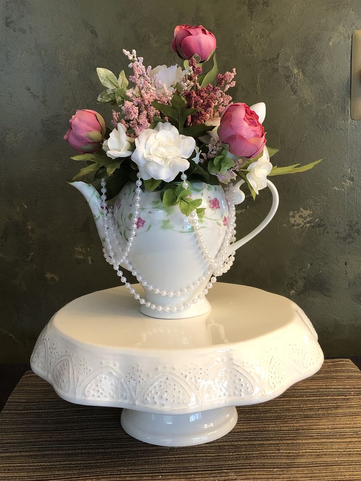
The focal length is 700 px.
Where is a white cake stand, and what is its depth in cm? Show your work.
Location: (178, 359)
Edges: (31, 363), (321, 355)
Apparent span = √((321 - 31)² + (363 - 355)²) = 290 px
Actual span ≈ 29.2 cm
Depth = focal length · actual span / apparent span = 700 · 29.2 / 290 = 70.5 cm
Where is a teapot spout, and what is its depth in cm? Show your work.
Location: (92, 204)
Edges: (83, 182), (104, 240)
Apparent span = √((104 - 83)² + (240 - 182)²) = 62 px
Actual span ≈ 6.9 cm
Depth = focal length · actual span / apparent span = 700 · 6.9 / 62 = 77.9 cm
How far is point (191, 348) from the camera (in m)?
0.680
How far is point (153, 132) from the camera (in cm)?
69.6
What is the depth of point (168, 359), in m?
0.673
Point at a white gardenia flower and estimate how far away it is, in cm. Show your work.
Location: (162, 152)
Edges: (136, 164), (193, 139)
Apparent span = √((193 - 136)² + (164 - 139)²) = 62 px
Actual span ≈ 6.2 cm
Depth = focal length · actual span / apparent span = 700 · 6.2 / 62 = 70.0 cm
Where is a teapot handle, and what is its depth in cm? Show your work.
Location: (265, 220)
Edges: (230, 252), (267, 180)
Apparent span = √((267 - 230)² + (252 - 180)²) = 81 px
Actual span ≈ 9.3 cm
Depth = focal length · actual span / apparent span = 700 · 9.3 / 81 = 80.4 cm
